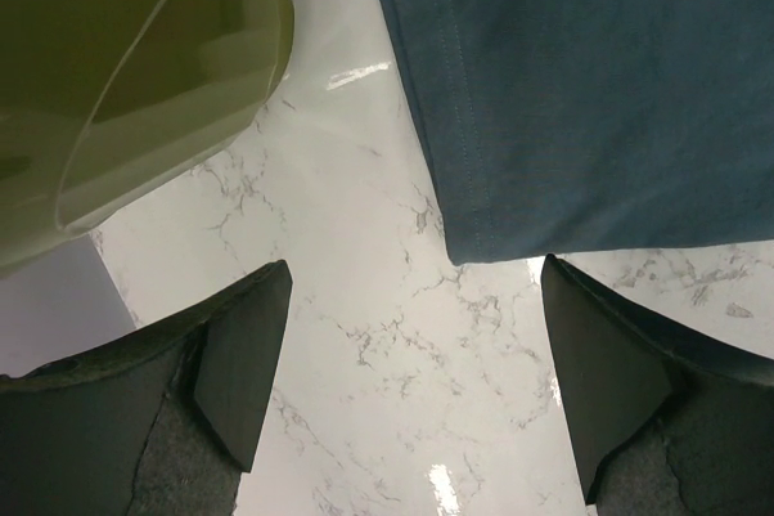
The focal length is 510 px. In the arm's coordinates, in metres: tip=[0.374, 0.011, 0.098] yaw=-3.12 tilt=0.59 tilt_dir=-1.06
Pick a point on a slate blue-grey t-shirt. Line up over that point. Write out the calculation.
Slate blue-grey t-shirt: pixel (610, 58)
Spot straight below the gripper: (471, 188)
Gap right in the picture ≈ 0.051 m
Gap up in the picture ≈ 0.056 m
Picture right, in the arm's axes = (cos(yaw), sin(yaw)) = (cos(-3.12), sin(-3.12)) = (-1.000, -0.022)
Picture up, in the arm's axes = (-sin(yaw), cos(yaw)) = (0.022, -1.000)
Move = gap right × picture right + gap up × picture up = 0.051 × (-1.000, -0.022) + 0.056 × (0.022, -1.000) = (-0.050, -0.057) m
Goal = tip + move = (0.374, 0.011) + (-0.050, -0.057) = (0.324, -0.046) m
Distance to move = √((-0.050)² + (-0.057)²) = 0.076 m
Lined up before the move (within 0.02 m)? 0.076 ≥ 0.02, so no
